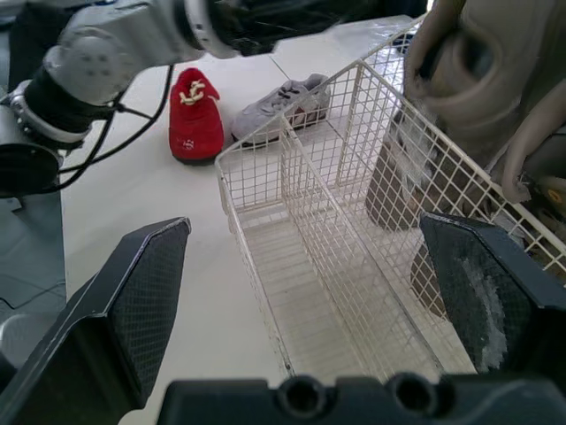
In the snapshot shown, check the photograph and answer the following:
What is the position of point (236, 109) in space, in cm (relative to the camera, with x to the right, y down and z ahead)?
(-7.6, -16.0, 54.0)

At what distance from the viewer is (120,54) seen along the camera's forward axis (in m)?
0.25

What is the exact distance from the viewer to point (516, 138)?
16.6 cm

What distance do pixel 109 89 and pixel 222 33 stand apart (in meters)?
0.11

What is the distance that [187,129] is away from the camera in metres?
0.45

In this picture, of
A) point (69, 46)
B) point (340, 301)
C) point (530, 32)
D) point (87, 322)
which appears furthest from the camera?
point (340, 301)

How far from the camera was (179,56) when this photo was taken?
10.36 inches

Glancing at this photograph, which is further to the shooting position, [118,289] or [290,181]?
[290,181]

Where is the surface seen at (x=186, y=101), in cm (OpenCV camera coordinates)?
(-13.4, -14.9, 46.6)

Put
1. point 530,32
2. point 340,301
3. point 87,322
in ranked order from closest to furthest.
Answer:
point 87,322
point 530,32
point 340,301

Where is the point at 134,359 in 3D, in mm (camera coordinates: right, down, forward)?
(-29, 28, 65)

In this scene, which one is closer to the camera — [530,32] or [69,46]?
[530,32]

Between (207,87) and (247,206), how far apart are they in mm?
189

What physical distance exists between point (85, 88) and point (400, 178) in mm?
264

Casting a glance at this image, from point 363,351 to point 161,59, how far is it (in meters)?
0.30

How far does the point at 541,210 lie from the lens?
169 mm

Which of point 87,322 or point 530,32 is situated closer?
point 87,322

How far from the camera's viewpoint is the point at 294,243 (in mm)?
383

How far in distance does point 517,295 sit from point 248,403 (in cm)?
5.0

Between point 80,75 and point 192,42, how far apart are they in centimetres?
9.1

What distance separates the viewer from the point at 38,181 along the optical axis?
0.31 m

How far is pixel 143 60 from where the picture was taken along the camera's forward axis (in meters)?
0.26

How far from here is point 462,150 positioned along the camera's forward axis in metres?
0.21
